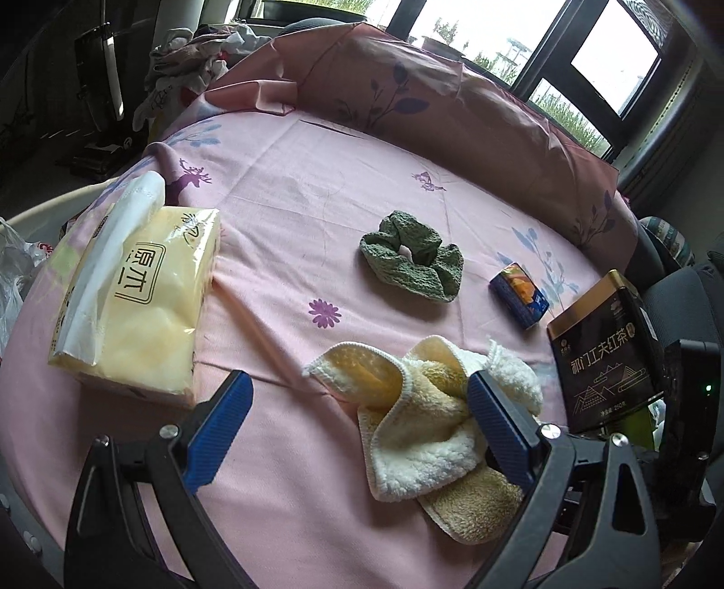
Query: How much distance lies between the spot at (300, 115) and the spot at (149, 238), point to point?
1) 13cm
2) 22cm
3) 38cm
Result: 3
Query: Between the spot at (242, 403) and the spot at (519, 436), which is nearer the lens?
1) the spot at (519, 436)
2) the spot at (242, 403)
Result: 1
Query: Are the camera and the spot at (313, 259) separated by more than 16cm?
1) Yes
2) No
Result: 1
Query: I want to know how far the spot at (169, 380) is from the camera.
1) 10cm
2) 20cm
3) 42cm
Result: 1
